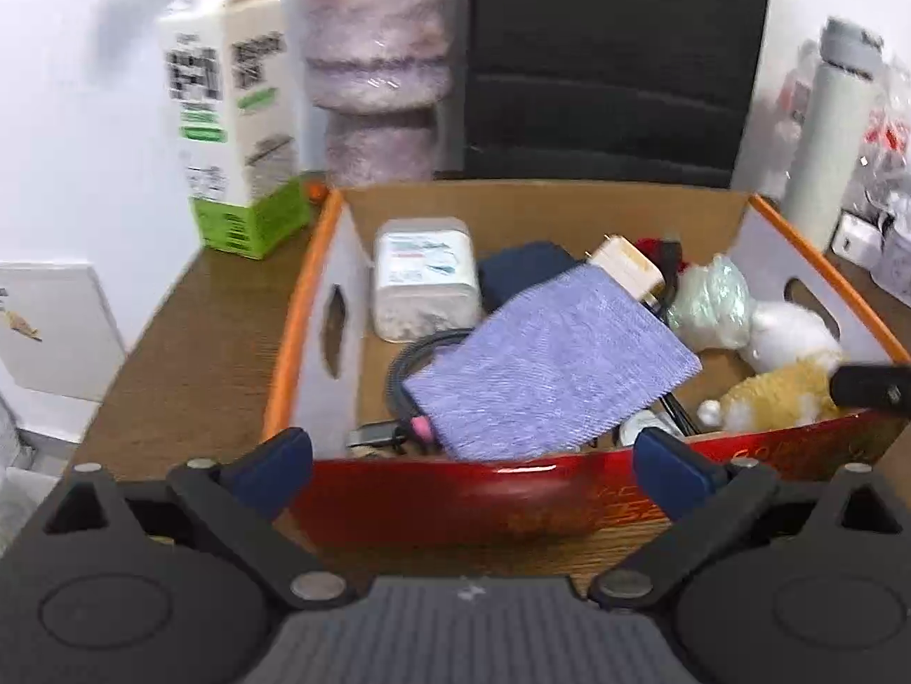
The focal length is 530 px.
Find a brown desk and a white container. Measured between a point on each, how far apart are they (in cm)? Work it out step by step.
Brown desk: pixel (199, 339), depth ≈ 31.7 cm
White container: pixel (424, 276), depth ≈ 30.9 cm
Difference across the image ≈ 15.9 cm
Depth difference = 31.7 - 30.9 = 0.8 cm
Total distance = sqrt(difference across the image^2 + depth difference^2) = sqrt(15.9^2 + 0.8^2) = 15.9 cm
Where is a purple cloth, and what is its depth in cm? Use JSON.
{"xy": [550, 367], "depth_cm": 25.7}
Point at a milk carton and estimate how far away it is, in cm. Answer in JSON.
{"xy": [227, 107], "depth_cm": 31.3}
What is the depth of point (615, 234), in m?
0.38
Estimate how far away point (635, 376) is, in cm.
25.4
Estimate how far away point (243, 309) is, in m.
0.34
